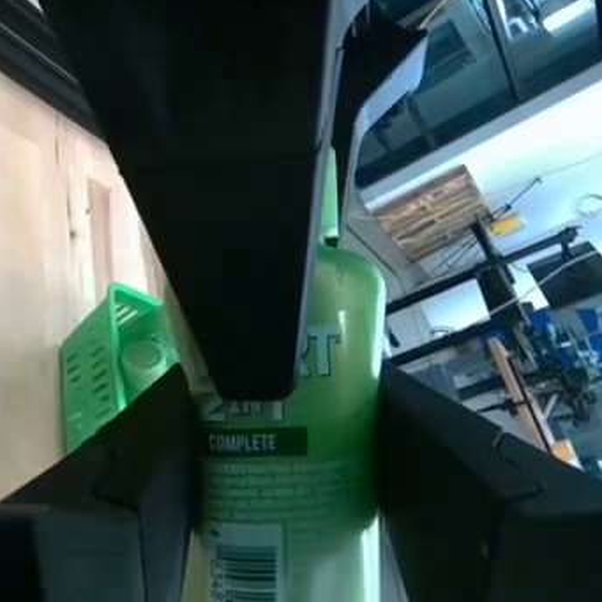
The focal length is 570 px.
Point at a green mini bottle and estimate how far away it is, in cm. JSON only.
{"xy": [286, 530], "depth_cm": 8.7}
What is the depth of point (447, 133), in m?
4.271
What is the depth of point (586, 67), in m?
3.649
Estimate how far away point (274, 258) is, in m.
0.076
